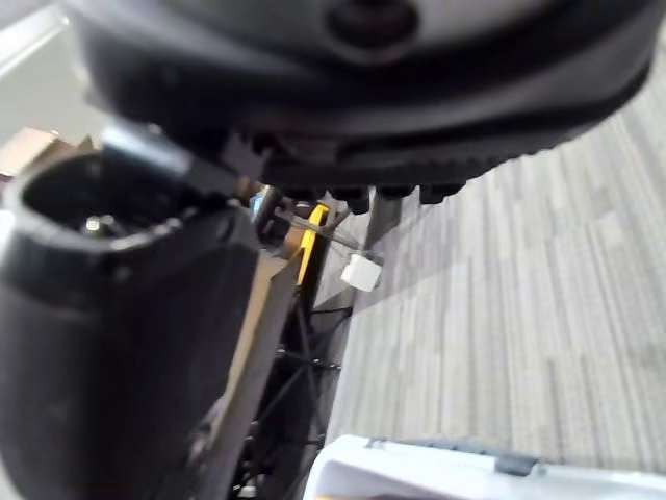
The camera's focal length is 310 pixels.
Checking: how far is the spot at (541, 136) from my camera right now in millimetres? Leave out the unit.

54

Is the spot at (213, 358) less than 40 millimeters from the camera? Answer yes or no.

No

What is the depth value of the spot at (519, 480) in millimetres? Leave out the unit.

177

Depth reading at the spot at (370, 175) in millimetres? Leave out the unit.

72

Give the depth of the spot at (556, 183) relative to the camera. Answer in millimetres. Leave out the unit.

869

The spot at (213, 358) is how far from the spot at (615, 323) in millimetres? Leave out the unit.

825

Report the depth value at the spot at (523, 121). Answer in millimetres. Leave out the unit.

51

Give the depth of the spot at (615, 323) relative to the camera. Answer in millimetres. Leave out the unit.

636

